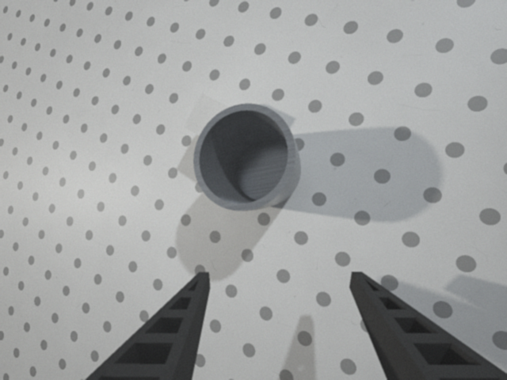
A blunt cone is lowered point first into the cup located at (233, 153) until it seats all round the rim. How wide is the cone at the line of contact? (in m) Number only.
0.05

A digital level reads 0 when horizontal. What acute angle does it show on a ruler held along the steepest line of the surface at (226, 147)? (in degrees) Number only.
85

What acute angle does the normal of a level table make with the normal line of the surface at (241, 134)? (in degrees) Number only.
85

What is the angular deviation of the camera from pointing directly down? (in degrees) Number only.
19

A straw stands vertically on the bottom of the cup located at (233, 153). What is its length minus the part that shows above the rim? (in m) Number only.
0.04

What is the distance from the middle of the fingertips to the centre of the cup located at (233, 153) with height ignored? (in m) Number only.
0.06

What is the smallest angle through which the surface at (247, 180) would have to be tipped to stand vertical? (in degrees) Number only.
90

